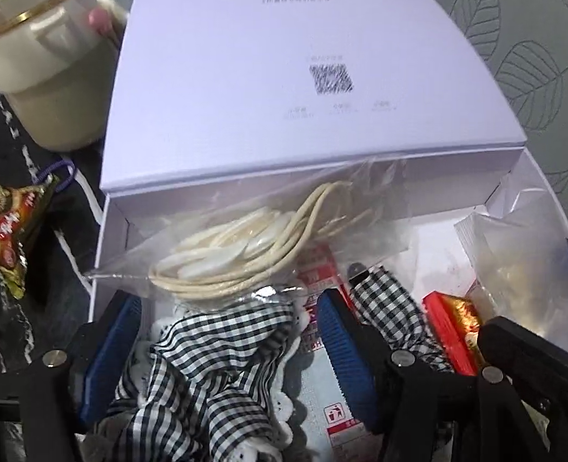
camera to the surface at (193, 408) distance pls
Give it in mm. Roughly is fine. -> 92
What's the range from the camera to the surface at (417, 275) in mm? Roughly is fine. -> 169
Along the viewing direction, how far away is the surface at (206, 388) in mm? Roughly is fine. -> 97
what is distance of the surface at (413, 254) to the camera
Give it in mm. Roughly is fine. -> 175
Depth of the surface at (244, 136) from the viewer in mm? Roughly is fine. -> 137
